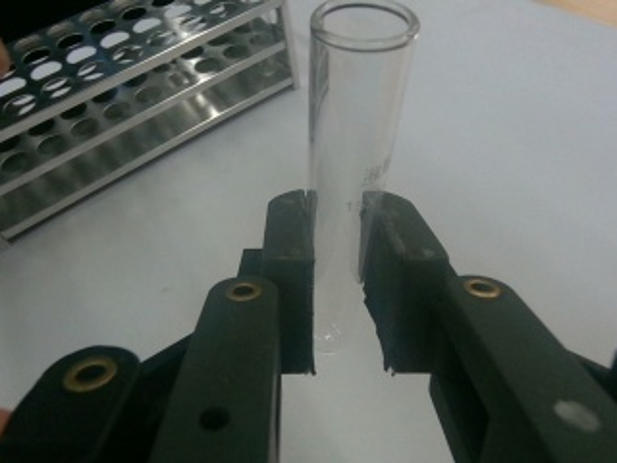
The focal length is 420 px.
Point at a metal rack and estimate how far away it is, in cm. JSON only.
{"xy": [151, 93], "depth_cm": 28.3}
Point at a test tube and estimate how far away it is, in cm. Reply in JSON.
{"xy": [349, 168], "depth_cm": 7.7}
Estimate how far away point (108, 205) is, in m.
0.284
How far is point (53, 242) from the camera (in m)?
0.272
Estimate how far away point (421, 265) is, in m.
0.077
